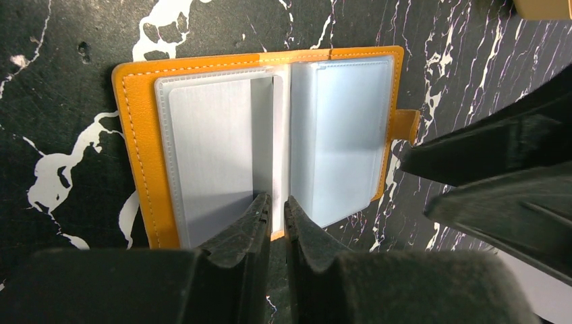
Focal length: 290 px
From the wrist camera, does the orange leather near (135,75) show up left or right of the gripper? left
